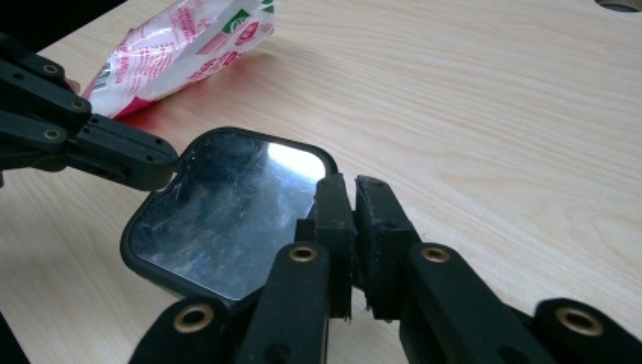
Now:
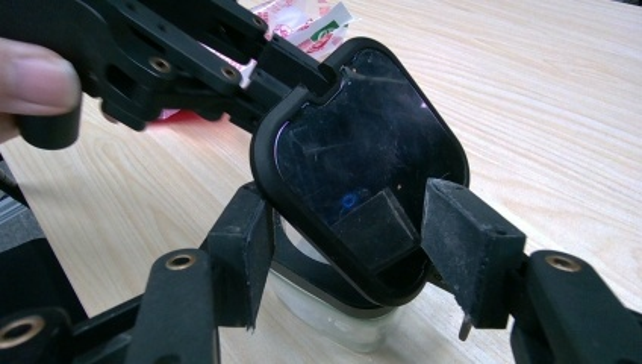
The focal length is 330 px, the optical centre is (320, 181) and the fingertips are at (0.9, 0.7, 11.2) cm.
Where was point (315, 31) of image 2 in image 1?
[225, 23]
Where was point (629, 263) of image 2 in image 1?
[563, 223]
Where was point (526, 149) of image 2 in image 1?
[464, 118]
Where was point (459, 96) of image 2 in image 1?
[398, 70]
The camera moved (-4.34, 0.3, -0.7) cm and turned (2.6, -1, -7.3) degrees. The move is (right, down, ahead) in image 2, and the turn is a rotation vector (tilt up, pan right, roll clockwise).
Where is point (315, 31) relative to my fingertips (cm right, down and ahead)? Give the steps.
Match in image 1: (225, 23)
Lens distortion: small
With the camera's turn undone = (225, 23) rotated by (-2.6, 1, 7.3) degrees = (252, 32)
Disparity in x = 252 - 315 = -63 px
Pixels from centre = 252 - 320 = -68 px
Depth = (focal length * move right - pixels from centre * move ahead) / disparity = (330 * (-4.34) - (-68) * (-0.7)) / (-63) = (-1432.2 - 47.6) / (-63) = -1479.8 / (-63) = 23.5 cm
Right of the camera = (x - centre x) * depth / focal length = (315 - 320) * 23.5 / 330 = -0.4 cm
Down from the camera = (y - centre y) * depth / focal length = (31 - 181) * 23.5 / 330 = -10.7 cm
Offset = (right, down, depth) - fingertips = (-0.4, -10.7, 23.5) - (0.9, 0.7, 11.2) = (-1.3, -11.4, 12.3) cm
Between the fingers? no
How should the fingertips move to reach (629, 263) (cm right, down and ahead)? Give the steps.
Match in image 1: (563, 223)
Lens distortion: small
With the camera's turn undone = (563, 223) rotated by (-2.6, 1, 7.3) degrees = (566, 271)
Disparity in x = 566 - 629 = -63 px
Pixels from centre = 566 - 320 = 246 px
Depth = (focal length * move right - pixels from centre * move ahead) / disparity = (330 * (-4.34) - 246 * (-0.7)) / (-63) = (-1432.2 - (-172.2)) / (-63) = -1260 / (-63) = 20.0 cm
Right of the camera ~ 18.9 cm
Down from the camera ~ 5.0 cm
Offset = (right, down, depth) - fingertips = (18.9, 5.0, 20.0) - (0.9, 0.7, 11.2) = (18.0, 4.3, 8.8) cm
Between the fingers? no
